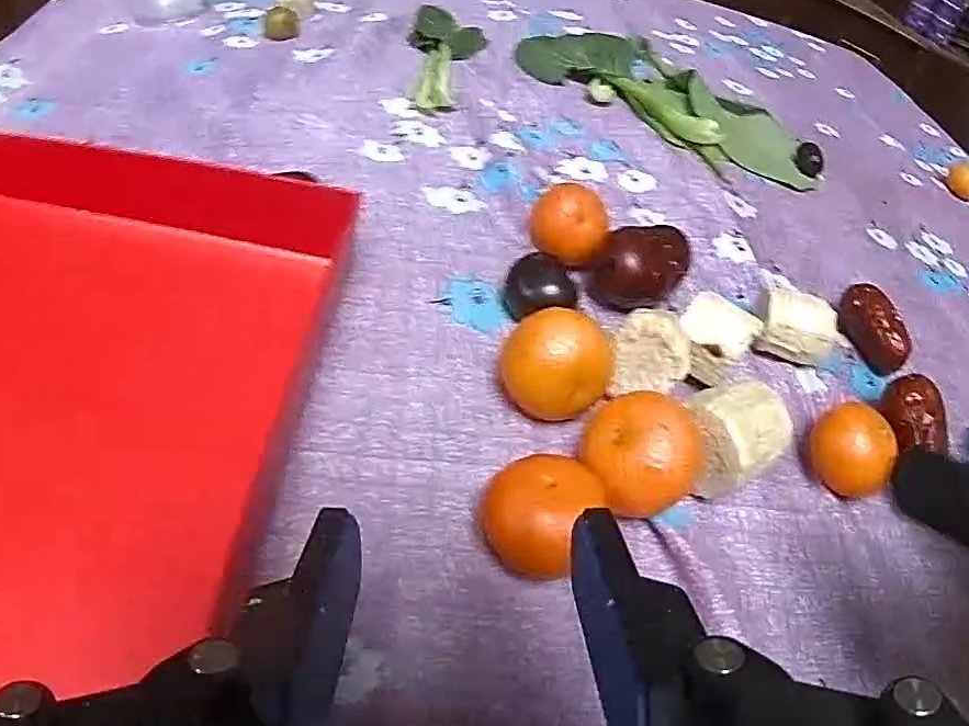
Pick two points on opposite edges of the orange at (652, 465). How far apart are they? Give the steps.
Physical span ≈ 3.5 cm
Edges: (612, 400), (676, 502)
Span in pixels = √((676 − 612)² + (502 − 400)²) = 120 px
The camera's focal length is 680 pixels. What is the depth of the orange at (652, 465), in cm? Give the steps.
Depth = focal length × physical span ÷ span in pixels = 680 × 3.5 ÷ 120 = 19.8 cm
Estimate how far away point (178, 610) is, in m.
0.152
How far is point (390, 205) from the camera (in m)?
0.285
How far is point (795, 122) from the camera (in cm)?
46.5
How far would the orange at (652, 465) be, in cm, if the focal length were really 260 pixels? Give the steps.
Depth = focal length × physical span ÷ span in pixels = 260 × 3.5 ÷ 120 = 7.6 cm
